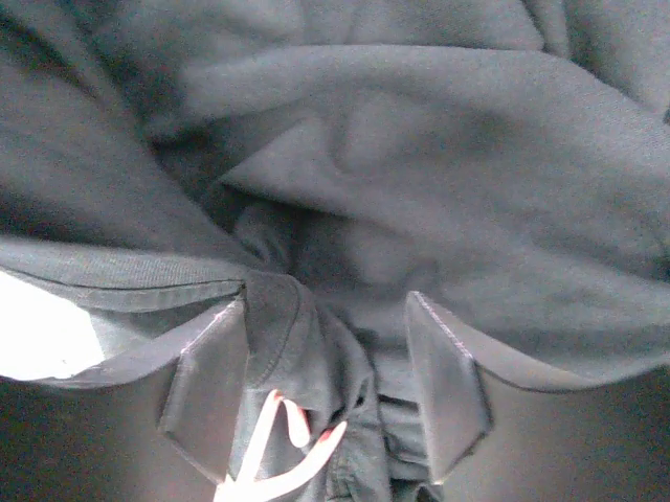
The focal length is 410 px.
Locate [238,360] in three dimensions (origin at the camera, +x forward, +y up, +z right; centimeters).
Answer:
(12.2, -3.3, -2.9)

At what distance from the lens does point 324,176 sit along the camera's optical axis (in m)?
0.163

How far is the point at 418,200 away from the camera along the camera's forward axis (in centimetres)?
16.1

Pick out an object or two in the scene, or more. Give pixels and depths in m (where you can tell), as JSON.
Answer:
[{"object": "fabric", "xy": [419, 157], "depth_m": 0.159}, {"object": "pink hanger", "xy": [297, 478]}]

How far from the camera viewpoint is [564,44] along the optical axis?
0.132 m

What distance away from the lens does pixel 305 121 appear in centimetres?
16.4

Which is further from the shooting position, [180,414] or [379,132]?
[379,132]

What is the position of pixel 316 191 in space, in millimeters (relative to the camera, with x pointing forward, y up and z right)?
(166, 24, -8)

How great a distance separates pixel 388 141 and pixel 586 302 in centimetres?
10.6

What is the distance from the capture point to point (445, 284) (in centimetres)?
17.4

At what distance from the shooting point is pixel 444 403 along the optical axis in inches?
3.74

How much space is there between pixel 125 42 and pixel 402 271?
159mm

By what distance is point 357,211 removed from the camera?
16.4 cm

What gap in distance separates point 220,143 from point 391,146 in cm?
7.5

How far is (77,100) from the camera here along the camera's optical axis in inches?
6.28

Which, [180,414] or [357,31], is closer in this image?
[180,414]

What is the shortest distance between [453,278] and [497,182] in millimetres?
43

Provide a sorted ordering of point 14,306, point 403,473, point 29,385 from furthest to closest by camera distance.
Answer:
point 14,306
point 403,473
point 29,385
